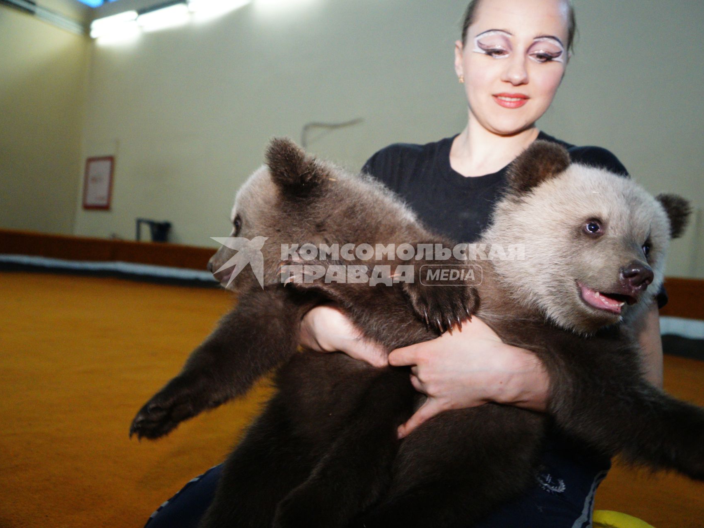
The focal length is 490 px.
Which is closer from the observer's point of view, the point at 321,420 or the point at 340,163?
the point at 321,420

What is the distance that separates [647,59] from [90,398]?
682 centimetres

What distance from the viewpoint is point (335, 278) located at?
1434mm

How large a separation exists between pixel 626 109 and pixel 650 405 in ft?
20.2

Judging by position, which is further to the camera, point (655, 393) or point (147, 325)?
point (147, 325)

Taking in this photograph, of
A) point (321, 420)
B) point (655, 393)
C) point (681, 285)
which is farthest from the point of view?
point (681, 285)

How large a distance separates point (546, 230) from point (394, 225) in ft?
1.52

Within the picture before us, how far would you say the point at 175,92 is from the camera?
1126 centimetres

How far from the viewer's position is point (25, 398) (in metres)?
2.73

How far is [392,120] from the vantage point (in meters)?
8.41

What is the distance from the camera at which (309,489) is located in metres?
1.17

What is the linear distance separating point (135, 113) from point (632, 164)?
35.7ft

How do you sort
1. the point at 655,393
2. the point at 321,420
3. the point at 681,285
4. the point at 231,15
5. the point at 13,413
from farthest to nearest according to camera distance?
the point at 231,15 → the point at 681,285 → the point at 13,413 → the point at 321,420 → the point at 655,393

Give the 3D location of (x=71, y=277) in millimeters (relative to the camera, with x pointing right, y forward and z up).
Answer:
(-5137, 9155, -253)

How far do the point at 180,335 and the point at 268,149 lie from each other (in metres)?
3.67

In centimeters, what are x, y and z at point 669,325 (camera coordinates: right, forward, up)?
(326, 495, -63)

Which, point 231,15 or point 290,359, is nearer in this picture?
point 290,359

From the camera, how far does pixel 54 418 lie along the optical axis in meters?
2.50

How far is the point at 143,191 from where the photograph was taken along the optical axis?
1177 centimetres

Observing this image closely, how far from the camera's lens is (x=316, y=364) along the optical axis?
5.13 feet

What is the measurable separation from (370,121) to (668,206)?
7456mm

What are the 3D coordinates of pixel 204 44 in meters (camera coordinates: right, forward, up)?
(-3.20, 10.81, 4.78)

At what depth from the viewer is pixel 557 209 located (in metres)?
1.48
